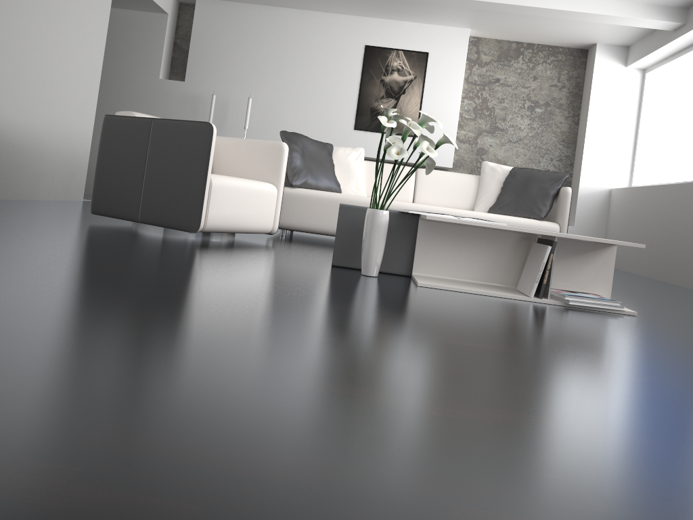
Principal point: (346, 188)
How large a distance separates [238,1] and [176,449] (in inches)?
271

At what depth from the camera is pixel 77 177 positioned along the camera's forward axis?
5.52 meters

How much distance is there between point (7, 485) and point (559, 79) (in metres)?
7.29

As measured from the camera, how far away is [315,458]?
0.76m

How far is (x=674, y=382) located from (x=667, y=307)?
1949mm

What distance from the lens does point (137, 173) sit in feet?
11.3

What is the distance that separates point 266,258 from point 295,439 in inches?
84.4

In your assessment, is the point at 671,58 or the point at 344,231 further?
the point at 671,58

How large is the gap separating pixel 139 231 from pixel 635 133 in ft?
18.6

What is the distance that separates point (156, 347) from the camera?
3.81 ft

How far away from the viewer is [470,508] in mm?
684

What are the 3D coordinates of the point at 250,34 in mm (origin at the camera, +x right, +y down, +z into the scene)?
(-1142, -1826, 7058)

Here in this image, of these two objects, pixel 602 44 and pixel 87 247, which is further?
pixel 602 44

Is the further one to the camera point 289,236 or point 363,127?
point 363,127

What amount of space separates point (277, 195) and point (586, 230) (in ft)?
14.2

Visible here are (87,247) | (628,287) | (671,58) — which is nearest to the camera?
(87,247)

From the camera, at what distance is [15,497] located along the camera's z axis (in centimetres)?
58

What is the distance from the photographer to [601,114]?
22.3 feet

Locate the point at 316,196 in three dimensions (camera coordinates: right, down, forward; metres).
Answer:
(-0.23, 0.06, 4.48)

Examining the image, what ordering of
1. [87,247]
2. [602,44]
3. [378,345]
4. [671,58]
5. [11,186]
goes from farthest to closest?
1. [602,44]
2. [671,58]
3. [11,186]
4. [87,247]
5. [378,345]

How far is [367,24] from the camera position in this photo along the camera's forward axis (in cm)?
698

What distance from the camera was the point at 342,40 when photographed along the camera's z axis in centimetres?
699

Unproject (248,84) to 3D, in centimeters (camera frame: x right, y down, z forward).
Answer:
(-116, -122, 704)
